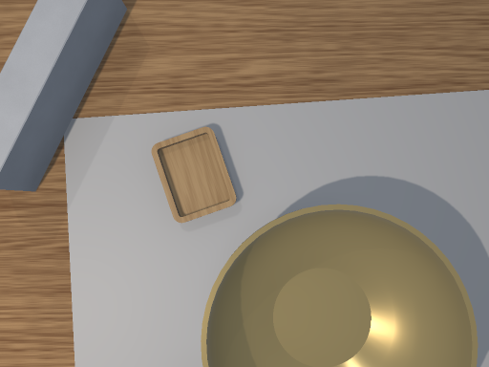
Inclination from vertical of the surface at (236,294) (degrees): 44
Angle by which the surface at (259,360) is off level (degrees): 36
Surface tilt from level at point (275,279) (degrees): 30
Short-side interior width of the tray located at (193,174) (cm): 5
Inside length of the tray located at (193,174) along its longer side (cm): 7
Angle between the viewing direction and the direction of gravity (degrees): 3
